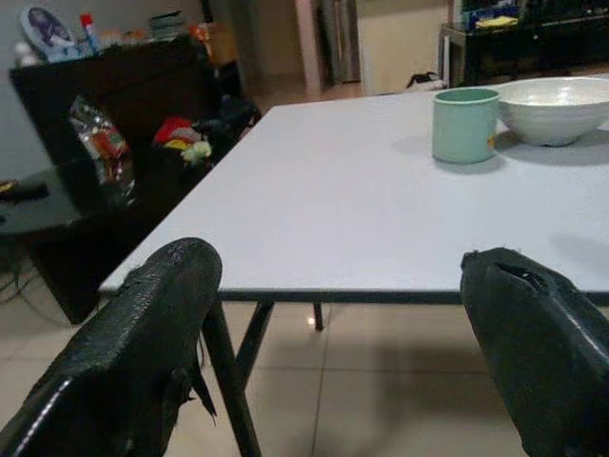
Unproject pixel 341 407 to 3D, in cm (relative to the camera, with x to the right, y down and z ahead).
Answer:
(7.7, 41.3, 90.4)

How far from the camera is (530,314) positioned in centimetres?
7.3

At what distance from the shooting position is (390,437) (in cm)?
82.7

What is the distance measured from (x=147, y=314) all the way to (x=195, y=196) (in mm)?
457

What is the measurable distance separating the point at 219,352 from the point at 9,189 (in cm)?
129.5

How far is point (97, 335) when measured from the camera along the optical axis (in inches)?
2.40

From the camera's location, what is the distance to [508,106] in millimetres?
461

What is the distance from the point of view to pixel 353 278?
12.10 inches

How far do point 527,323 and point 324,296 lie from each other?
232 mm

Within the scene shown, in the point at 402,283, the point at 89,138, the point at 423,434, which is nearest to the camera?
the point at 402,283

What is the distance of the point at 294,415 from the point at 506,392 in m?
0.915

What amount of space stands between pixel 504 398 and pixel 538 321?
0.073 ft

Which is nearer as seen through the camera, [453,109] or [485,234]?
[485,234]

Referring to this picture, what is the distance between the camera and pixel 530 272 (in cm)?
7.7

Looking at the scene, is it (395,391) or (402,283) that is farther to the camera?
(395,391)

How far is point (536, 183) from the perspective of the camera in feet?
1.335

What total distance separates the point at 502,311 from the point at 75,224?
1241 mm

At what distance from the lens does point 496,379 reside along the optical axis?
85mm

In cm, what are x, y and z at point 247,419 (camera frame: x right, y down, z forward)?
(-8.5, 26.7, 54.6)

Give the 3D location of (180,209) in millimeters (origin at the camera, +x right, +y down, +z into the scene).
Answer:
(-156, -25, 475)

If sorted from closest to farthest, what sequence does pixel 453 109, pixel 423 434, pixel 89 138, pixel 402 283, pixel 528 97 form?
pixel 402 283 → pixel 453 109 → pixel 528 97 → pixel 423 434 → pixel 89 138

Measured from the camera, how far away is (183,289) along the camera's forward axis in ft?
0.259

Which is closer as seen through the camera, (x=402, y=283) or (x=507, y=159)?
(x=402, y=283)
